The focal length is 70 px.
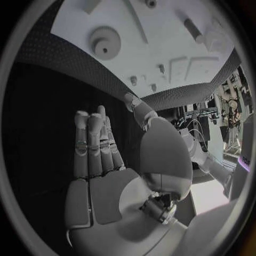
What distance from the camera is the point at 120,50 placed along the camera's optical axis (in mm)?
121

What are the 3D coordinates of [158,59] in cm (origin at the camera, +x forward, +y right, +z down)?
(14.5, 8.6, -14.3)

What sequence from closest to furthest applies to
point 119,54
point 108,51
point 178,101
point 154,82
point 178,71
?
point 108,51 → point 119,54 → point 178,71 → point 154,82 → point 178,101

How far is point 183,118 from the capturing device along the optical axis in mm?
909

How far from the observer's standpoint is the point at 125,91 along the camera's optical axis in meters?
0.313

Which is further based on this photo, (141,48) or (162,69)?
(162,69)

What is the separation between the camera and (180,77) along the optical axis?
0.199 metres

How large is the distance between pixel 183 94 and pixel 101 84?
451 mm

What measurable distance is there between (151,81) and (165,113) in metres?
1.364

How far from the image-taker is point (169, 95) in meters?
0.367

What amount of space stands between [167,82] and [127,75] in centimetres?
16.9

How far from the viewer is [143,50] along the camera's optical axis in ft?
0.405

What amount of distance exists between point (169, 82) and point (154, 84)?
6.8 centimetres

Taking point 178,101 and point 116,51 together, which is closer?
point 116,51

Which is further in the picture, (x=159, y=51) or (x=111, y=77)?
(x=111, y=77)

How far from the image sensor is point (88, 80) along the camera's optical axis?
0.665 ft

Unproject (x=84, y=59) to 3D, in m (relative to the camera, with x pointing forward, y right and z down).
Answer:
(0.126, -0.100, -0.131)

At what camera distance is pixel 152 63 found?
0.161 metres

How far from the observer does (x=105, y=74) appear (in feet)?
0.634

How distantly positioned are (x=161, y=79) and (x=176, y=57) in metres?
0.104

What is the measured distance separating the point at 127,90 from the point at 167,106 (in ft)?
1.526

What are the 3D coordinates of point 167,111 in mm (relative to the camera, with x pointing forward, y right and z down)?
(1354, 867, -273)

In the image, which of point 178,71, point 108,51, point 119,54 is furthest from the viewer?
point 178,71
